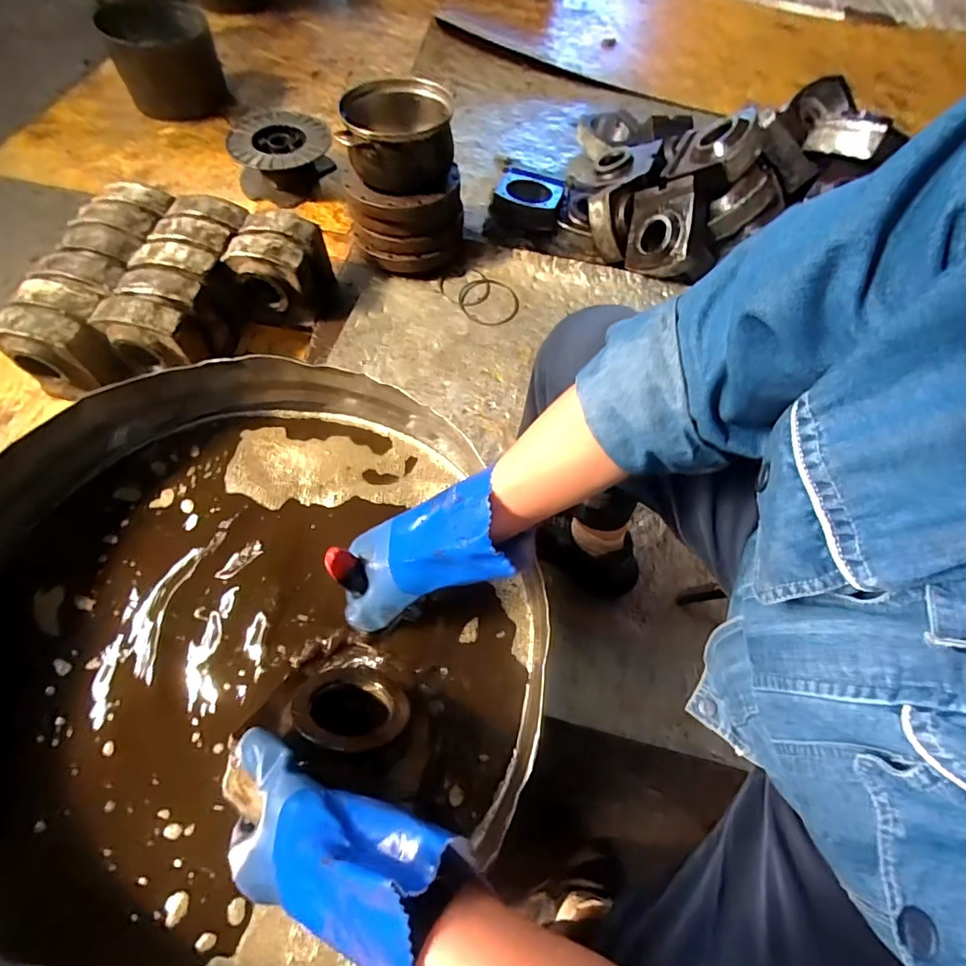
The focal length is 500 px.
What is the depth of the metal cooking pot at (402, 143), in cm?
100.7
